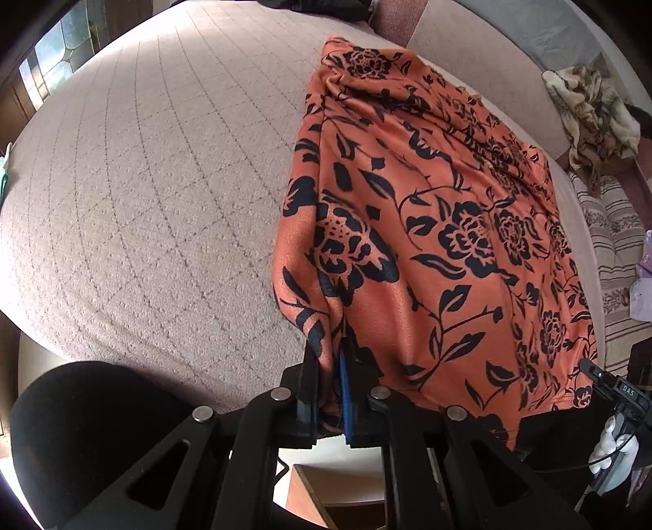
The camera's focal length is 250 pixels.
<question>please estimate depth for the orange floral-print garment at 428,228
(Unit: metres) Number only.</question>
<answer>0.172</answer>
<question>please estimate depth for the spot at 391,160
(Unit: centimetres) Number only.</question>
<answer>17.6</answer>
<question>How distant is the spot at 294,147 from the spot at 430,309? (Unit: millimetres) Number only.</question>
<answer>141</answer>
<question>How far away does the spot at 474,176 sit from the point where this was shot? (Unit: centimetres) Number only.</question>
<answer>21.3</answer>
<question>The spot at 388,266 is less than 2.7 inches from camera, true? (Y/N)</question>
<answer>N</answer>
